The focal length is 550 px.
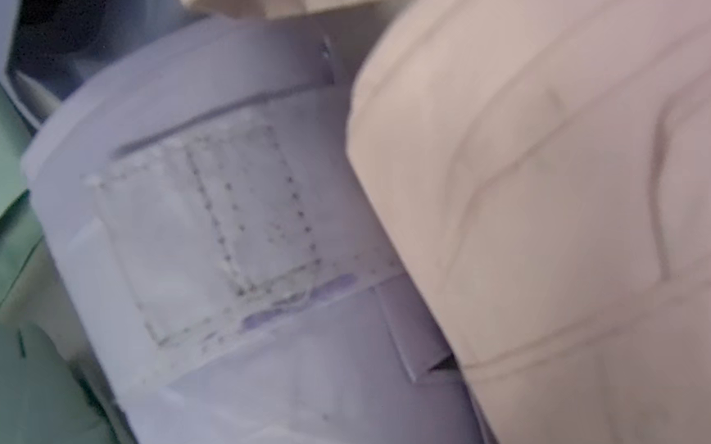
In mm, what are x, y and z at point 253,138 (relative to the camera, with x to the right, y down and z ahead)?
(-15, -12, 101)

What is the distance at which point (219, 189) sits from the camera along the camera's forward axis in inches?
3.99

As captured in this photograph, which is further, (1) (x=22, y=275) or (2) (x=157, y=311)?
(1) (x=22, y=275)

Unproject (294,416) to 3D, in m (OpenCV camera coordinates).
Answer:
(-0.010, 0.031, 0.095)

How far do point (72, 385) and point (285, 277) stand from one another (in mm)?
89

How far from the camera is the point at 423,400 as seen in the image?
9.1 centimetres

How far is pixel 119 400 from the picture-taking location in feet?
0.383

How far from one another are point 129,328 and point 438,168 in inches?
2.61

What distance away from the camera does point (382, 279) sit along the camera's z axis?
9.5 centimetres

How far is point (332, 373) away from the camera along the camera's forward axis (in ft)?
0.307

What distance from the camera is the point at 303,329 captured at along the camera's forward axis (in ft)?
0.314

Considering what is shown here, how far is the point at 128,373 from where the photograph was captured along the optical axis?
111 millimetres

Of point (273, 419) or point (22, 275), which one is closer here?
point (273, 419)

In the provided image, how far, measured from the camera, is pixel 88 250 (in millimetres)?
111

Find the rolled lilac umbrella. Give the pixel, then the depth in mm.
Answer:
[290, 387], 95 mm

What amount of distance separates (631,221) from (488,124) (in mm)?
20

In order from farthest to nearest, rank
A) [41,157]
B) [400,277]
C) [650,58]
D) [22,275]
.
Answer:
[22,275] → [41,157] → [400,277] → [650,58]
